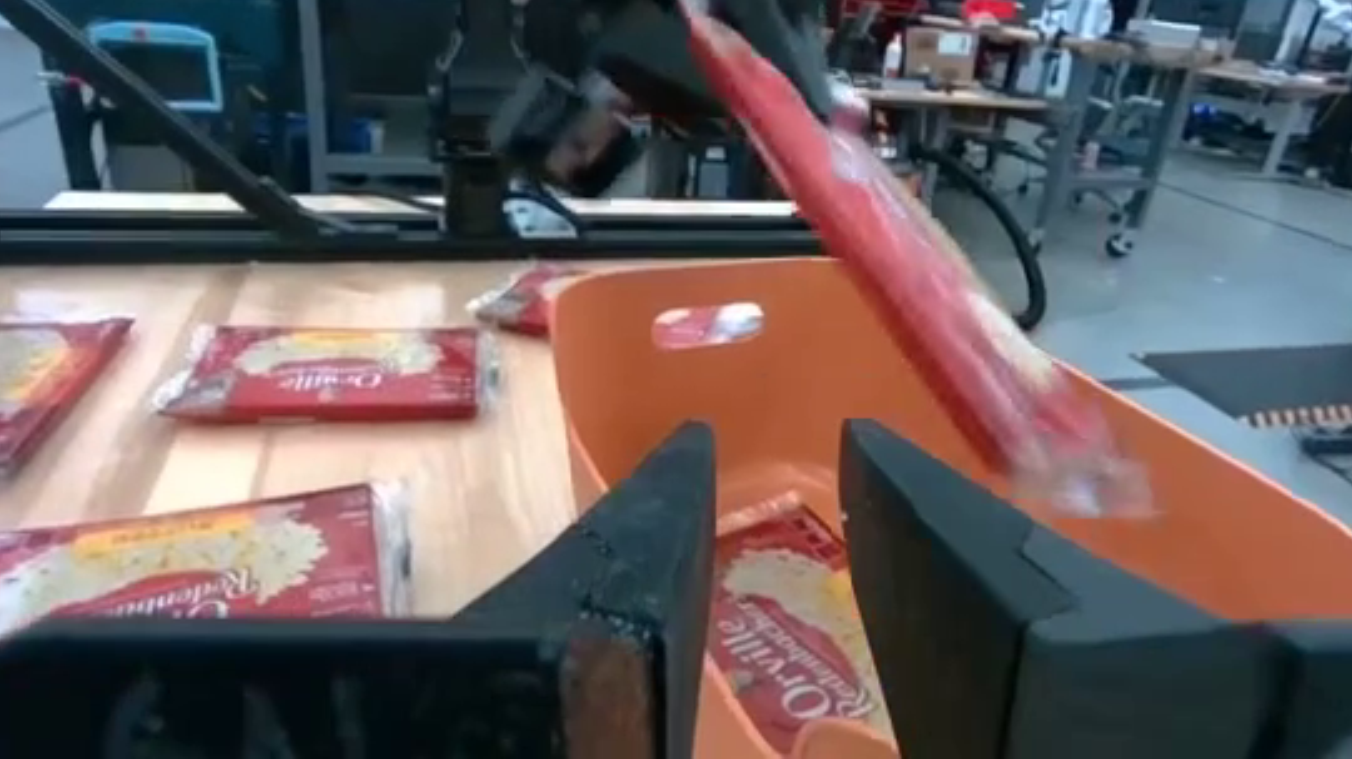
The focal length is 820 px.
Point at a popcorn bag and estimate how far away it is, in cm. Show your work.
Pixel: (271, 371)
Opposite edges: (184, 374), (494, 374)
Size in the image = 494 - 184 = 310 px
Actual size ~ 16.8 cm
Depth = focal length * actual size / size in the image = 820 * 16.8 / 310 = 44.4 cm
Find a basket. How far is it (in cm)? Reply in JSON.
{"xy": [1245, 549], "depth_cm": 24.7}
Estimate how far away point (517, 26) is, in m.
0.625
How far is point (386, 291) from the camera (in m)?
0.598
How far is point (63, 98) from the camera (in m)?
2.177
